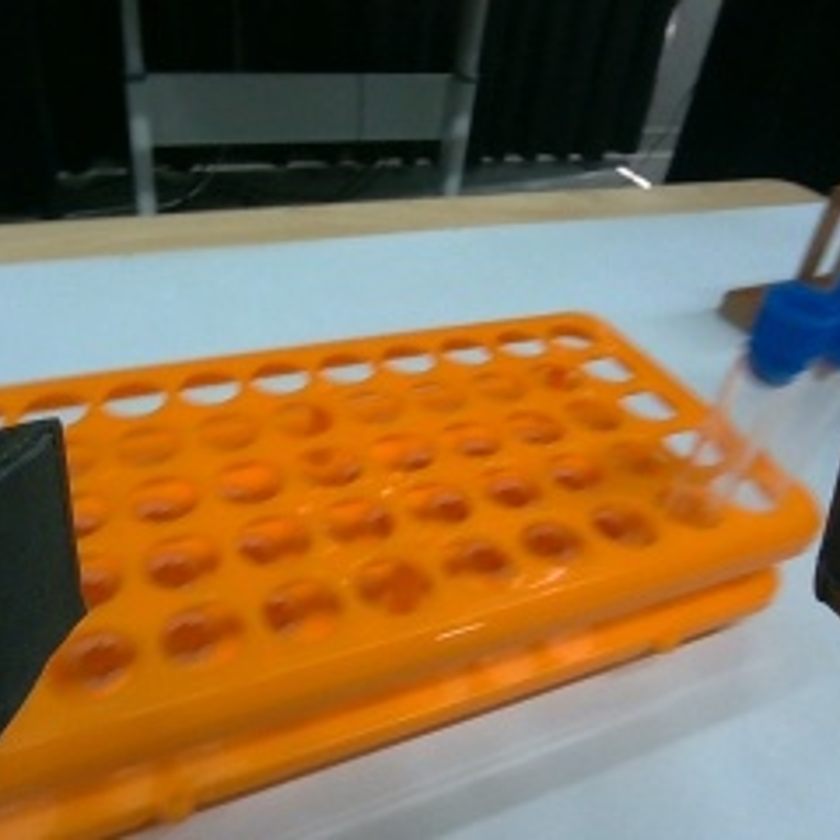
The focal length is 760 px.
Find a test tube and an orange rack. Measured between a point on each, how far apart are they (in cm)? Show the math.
Test tube: pixel (799, 316), depth ≈ 16.4 cm
Orange rack: pixel (386, 551), depth ≈ 18.7 cm
Difference across the image ≈ 10.5 cm
Depth difference = 18.7 - 16.4 = 2.3 cm
Straight-line distance = sqrt(difference across the image^2 + depth difference^2) = sqrt(10.5^2 + 2.3^2) = 10.7 cm
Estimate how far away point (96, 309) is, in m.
0.359
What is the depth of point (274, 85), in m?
1.667
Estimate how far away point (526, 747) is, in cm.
20.2
